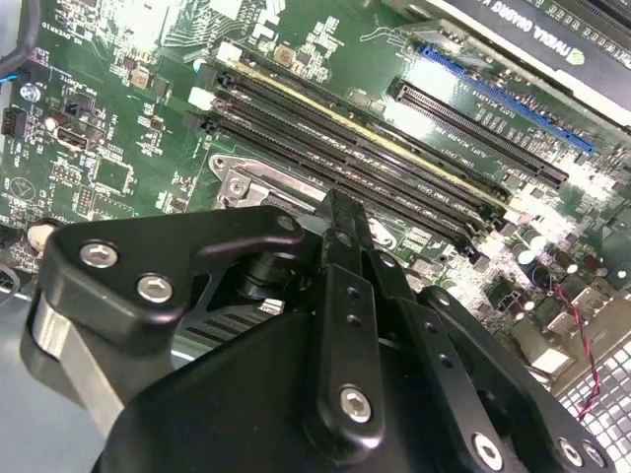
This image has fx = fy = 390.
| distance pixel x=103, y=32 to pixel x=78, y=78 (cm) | 2.4 |
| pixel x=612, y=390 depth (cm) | 18.5 |
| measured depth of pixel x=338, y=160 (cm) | 18.3 |
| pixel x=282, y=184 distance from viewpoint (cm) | 19.1 |
